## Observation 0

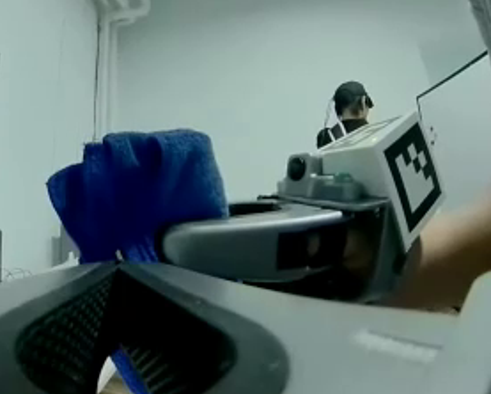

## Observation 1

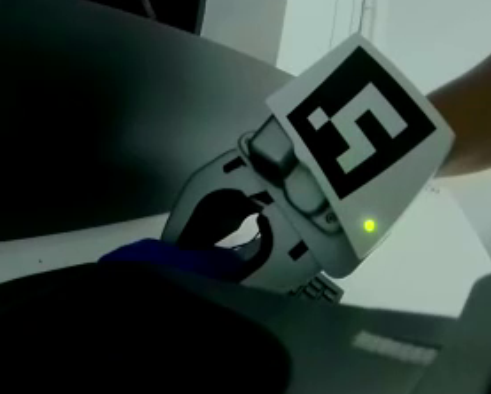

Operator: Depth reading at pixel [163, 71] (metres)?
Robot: 0.25 metres
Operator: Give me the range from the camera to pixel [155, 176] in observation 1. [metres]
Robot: 0.32 metres
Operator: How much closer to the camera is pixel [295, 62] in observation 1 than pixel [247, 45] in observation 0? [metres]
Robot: 1.43 metres
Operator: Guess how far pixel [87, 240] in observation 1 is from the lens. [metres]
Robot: 0.27 metres
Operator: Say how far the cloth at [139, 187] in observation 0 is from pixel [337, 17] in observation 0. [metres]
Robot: 2.76 metres
